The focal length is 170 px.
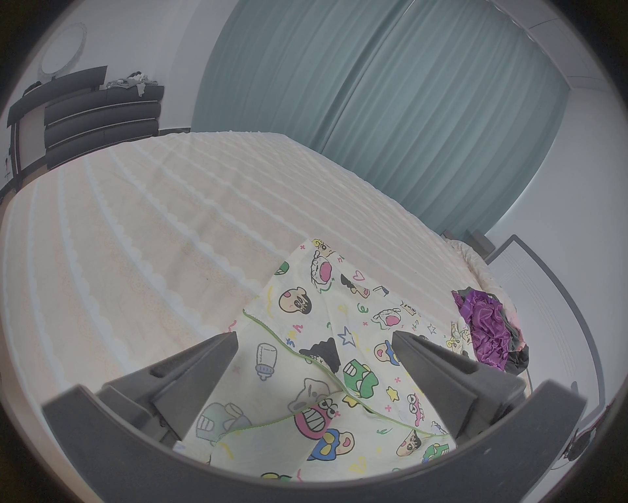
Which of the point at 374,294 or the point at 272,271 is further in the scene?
the point at 374,294

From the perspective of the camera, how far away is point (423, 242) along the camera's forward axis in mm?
706

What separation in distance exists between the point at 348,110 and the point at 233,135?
94.3 centimetres

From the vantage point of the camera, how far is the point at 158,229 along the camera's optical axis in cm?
18.5

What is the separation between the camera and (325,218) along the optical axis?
0.408m

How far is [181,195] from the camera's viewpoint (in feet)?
0.809

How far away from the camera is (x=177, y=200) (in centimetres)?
23.6

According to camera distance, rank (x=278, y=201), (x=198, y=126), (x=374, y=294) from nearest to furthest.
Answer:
(x=374, y=294)
(x=278, y=201)
(x=198, y=126)

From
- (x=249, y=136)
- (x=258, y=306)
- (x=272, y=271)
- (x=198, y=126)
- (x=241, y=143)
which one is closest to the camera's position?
(x=258, y=306)

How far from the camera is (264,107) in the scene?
117.5 cm

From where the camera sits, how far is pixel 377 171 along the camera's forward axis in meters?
1.240

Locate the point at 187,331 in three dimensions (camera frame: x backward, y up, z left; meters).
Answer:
(-0.132, -0.078, 0.121)

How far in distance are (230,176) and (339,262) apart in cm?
31.9

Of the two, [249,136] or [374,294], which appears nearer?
[374,294]

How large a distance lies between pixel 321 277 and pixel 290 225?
4.97 inches

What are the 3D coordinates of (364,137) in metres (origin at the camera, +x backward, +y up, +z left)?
(-1.132, 0.878, -0.397)

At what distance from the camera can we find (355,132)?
113.0cm

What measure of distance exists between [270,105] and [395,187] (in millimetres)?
1274

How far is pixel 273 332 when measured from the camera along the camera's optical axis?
0.170 m

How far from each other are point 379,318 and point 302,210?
280 millimetres

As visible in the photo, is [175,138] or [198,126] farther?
[198,126]

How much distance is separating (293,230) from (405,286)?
0.280m

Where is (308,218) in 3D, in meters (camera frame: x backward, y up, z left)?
(-0.374, 0.072, 0.011)
